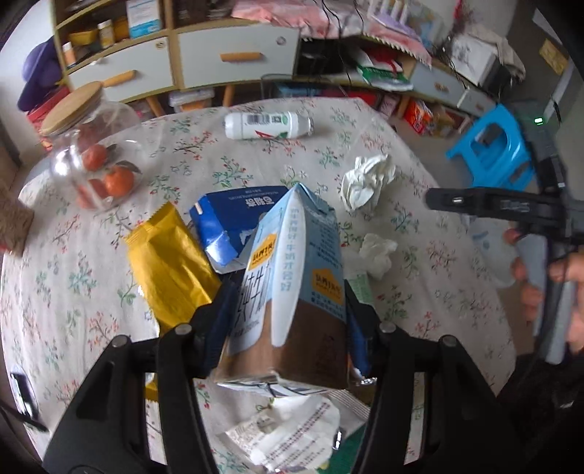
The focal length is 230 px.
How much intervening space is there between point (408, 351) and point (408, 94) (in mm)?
1141

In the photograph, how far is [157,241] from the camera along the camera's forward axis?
154mm

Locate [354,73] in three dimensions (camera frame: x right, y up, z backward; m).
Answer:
(0.292, 0.642, -0.724)

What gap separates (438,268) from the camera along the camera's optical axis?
224 mm

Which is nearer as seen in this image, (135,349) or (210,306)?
(135,349)

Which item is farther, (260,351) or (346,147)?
(346,147)

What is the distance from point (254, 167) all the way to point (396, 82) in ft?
2.829

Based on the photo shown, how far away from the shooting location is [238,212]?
0.605ft

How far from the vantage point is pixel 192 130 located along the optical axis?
0.281 meters

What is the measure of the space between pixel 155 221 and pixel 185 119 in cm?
21.0

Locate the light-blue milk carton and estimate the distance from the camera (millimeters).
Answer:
[292, 291], 83 millimeters

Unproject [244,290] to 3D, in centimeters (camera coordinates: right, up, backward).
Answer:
(-1.9, -3.0, -10.5)

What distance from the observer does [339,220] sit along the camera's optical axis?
241 millimetres

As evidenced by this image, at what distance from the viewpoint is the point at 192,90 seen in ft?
2.021

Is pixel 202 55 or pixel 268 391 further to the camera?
pixel 202 55

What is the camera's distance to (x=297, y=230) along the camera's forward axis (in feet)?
0.344

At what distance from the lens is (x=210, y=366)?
0.068 meters

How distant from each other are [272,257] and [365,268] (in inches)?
5.24
